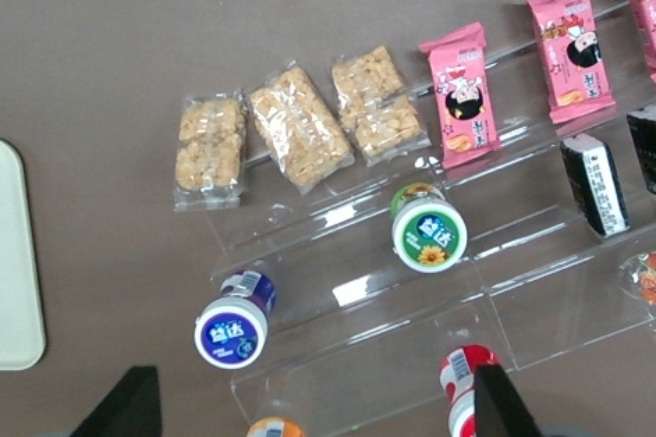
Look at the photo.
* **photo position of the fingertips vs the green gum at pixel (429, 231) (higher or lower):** Lower.
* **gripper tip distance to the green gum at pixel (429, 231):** 25.8 cm.
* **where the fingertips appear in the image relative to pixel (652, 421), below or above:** Above.
